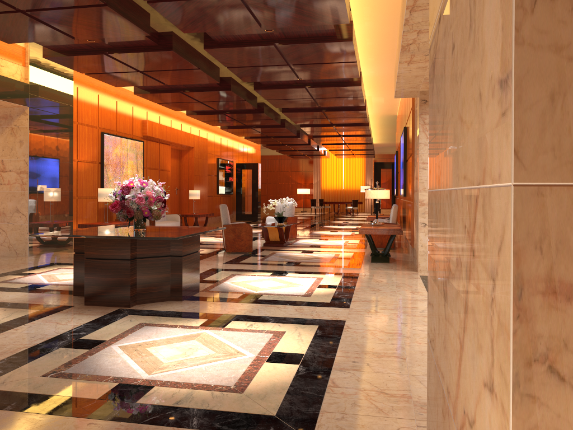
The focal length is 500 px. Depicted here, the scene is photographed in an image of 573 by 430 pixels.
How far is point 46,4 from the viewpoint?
556 cm

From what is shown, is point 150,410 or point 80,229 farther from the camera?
point 80,229

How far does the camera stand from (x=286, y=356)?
3592 millimetres

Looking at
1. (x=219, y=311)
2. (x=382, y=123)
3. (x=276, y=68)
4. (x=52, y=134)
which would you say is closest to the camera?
(x=219, y=311)

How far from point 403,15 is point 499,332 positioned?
424cm

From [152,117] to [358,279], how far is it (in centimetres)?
928

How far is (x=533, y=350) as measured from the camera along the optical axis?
714 mm

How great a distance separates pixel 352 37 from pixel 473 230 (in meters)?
6.26

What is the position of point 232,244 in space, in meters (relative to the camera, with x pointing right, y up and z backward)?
(-1.04, -0.96, -9.57)

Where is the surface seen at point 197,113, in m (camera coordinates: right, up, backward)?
(-2.39, 2.18, -13.35)

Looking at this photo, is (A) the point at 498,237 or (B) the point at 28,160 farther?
(B) the point at 28,160

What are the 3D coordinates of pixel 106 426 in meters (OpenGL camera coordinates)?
(-0.91, -1.17, -2.50)

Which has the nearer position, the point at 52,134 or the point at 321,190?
the point at 52,134

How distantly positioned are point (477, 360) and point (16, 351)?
370 centimetres

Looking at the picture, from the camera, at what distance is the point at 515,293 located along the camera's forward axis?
28.3 inches

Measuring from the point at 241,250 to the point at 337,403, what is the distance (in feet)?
22.7

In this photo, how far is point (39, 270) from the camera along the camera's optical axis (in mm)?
7519

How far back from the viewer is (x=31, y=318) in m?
4.62

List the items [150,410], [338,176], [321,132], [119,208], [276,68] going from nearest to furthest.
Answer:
1. [150,410]
2. [119,208]
3. [276,68]
4. [321,132]
5. [338,176]

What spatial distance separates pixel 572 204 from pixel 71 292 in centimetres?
603

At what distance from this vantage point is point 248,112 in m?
13.1

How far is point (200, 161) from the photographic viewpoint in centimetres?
1740

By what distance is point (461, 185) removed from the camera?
1174 millimetres
